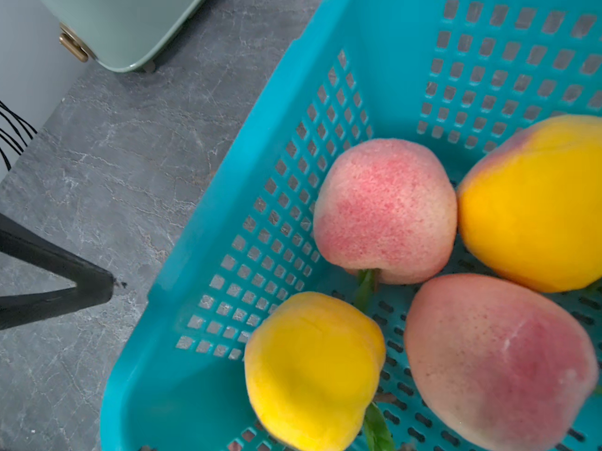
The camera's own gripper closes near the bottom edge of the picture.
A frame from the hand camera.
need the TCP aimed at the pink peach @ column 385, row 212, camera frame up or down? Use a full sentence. For the fingers to point right at the pink peach @ column 385, row 212, the wrist-cam view says move up.
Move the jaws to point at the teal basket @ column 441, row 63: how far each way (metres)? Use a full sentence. Depth aside, aligning with the teal basket @ column 441, row 63 needs a move of 0.091m right and 0.100m up.
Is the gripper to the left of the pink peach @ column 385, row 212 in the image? yes
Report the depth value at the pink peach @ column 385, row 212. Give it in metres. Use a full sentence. The estimated depth of the pink peach @ column 385, row 212 from the camera is 0.146m.
